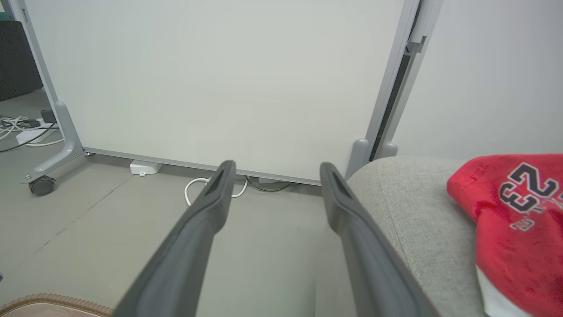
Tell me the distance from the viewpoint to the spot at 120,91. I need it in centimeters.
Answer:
The depth of the spot at 120,91 is 62.1 cm.
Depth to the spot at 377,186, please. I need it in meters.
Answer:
Along the camera's viewing axis, the spot at 377,186 is 0.266 m out.
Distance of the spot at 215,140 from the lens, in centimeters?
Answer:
The spot at 215,140 lies at roughly 65.9 cm from the camera.
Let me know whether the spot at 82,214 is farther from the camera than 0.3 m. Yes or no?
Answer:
Yes.
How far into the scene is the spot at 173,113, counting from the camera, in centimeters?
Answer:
The spot at 173,113 is at a depth of 63.4 cm.
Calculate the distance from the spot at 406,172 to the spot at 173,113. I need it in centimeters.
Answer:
The segment joining the spot at 406,172 and the spot at 173,113 has a length of 61.7 cm.
